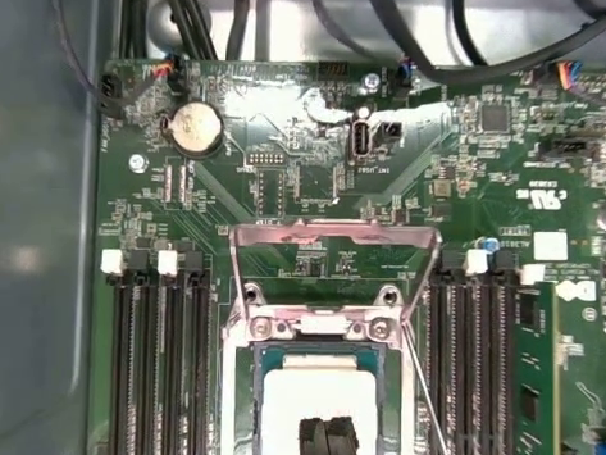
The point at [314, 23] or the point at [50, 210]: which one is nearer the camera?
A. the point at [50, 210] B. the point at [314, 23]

A. the point at [50, 210]

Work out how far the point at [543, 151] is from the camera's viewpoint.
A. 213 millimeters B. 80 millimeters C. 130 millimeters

A. 213 millimeters

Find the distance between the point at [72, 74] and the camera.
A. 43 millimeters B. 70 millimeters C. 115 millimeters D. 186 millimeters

D. 186 millimeters

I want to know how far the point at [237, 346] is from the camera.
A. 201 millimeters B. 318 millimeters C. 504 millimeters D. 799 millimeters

A. 201 millimeters

